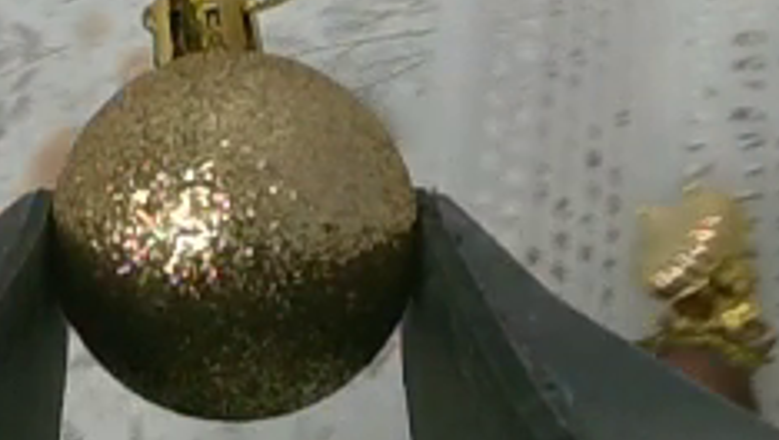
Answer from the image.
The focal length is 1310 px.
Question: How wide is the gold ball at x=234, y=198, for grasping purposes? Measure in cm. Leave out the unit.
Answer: 3.5

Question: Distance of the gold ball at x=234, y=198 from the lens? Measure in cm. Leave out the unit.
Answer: 12.0

